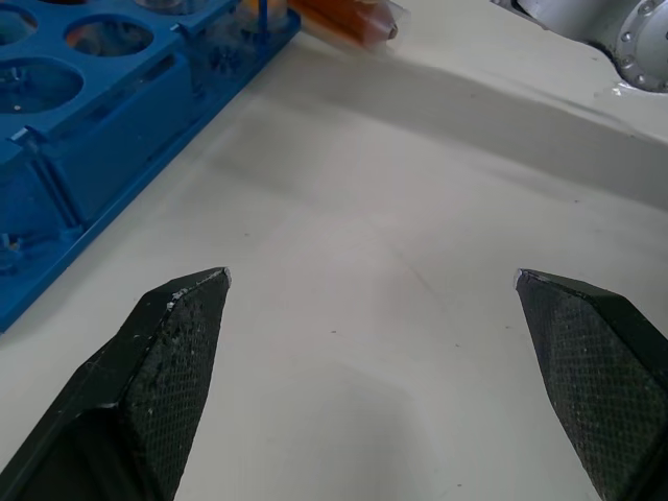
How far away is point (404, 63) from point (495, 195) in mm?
116

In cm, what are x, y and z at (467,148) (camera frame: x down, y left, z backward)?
(-5.5, -7.0, -21.6)

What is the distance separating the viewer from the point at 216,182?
177mm

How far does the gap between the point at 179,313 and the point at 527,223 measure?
167 mm

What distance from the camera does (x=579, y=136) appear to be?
241mm

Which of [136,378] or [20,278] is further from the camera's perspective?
[20,278]

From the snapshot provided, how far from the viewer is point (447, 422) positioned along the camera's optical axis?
130 mm

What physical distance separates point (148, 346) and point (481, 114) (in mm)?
230

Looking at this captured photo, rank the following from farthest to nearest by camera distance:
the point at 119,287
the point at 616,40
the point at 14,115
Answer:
1. the point at 616,40
2. the point at 119,287
3. the point at 14,115

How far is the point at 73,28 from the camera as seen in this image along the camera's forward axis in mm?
150

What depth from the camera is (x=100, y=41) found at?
159 millimetres

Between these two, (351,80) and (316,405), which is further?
(351,80)

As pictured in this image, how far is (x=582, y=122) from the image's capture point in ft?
0.822

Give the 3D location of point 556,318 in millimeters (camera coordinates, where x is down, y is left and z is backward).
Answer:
(14, -45, -84)

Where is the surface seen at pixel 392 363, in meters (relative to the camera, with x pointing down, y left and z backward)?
(0.038, -0.020, -0.140)

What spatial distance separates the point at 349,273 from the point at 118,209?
0.305 feet

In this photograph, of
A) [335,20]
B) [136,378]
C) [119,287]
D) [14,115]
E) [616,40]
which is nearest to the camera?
[136,378]

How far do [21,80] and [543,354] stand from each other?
0.190 m

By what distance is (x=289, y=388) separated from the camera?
0.129 meters

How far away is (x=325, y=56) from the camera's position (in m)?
0.249

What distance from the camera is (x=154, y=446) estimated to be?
0.063 meters

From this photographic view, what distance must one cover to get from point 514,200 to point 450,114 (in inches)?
2.67

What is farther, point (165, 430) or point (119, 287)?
point (119, 287)
